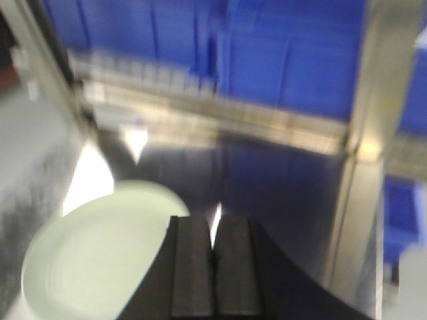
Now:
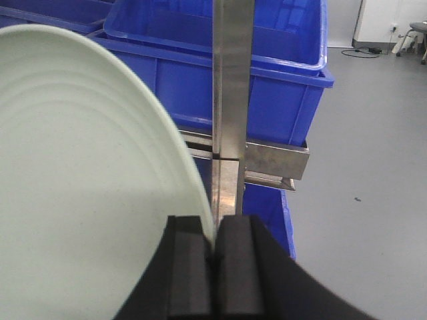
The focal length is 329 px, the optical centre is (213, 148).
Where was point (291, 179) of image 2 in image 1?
out of view
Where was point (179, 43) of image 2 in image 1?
[317, 20]
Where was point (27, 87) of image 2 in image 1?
hidden
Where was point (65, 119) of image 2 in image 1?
out of view
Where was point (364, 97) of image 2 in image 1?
out of view
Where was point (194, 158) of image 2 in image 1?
[325, 153]
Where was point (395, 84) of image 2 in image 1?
out of view
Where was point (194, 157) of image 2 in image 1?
[325, 152]
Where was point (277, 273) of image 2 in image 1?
on the gripper
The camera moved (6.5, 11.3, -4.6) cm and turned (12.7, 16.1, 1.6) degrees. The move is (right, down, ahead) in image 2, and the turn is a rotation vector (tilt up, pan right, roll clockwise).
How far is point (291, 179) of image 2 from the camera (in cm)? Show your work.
Match in image 1: out of view, so can't triangulate
Estimated depth ≈ 68.6 cm
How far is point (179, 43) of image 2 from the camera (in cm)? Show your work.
Match in image 1: (317, 20)
Lens distortion: small
Corrected for the turn = (317, 20) rotated by (-12.7, -16.1, -1.6) degrees = (216, 101)
Disparity in y = 101 − 43 = 58 px
Pixels from centre = 101 − 148 = -47 px
Depth = (focal length × move down − pixels from centre × move ahead) / disparity = (329 × 11.3 − (-47) × (-4.6)) / 58 = (3717.7 − 216.2) / 58 = 3501.5 / 58 = 60.4 cm
